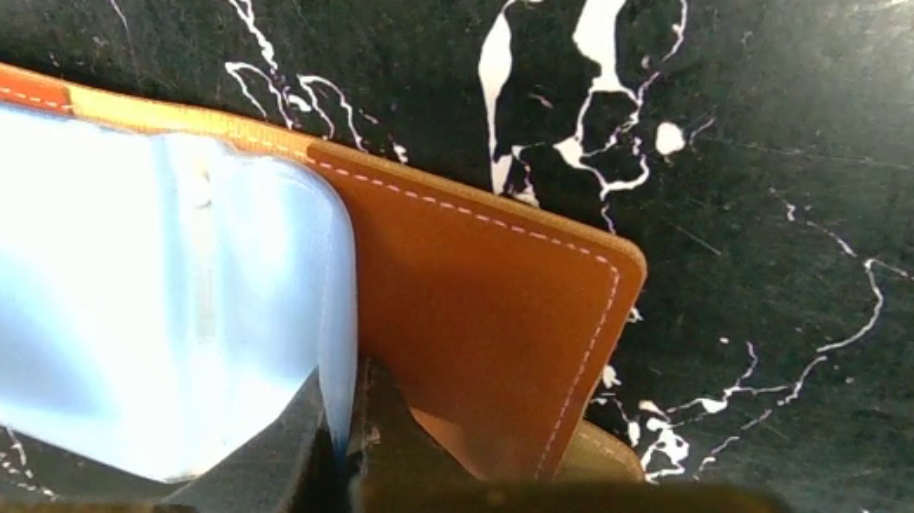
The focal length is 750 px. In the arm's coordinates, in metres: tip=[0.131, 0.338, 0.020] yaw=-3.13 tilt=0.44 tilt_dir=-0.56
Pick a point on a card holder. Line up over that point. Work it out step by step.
Card holder: pixel (496, 285)
Spot straight below the gripper: (360, 356)
Error right in the picture: about 0.026 m
Error up in the picture: about 0.028 m
Picture right, in the arm's axes = (cos(yaw), sin(yaw)) = (cos(-3.13), sin(-3.13)) = (-1.000, -0.012)
Picture up, in the arm's axes = (-sin(yaw), cos(yaw)) = (0.012, -1.000)
Move = error right * picture right + error up * picture up = 0.026 * (-1.000, -0.012) + 0.028 * (0.012, -1.000) = (-0.026, -0.028) m
Goal = tip + move = (0.131, 0.338) + (-0.026, -0.028) = (0.105, 0.310) m
Distance to move = sqrt((-0.026)^2 + (-0.028)^2) = 0.038 m
Lined up to begin with (within 0.02 m)? 0.038 >= 0.02, so no
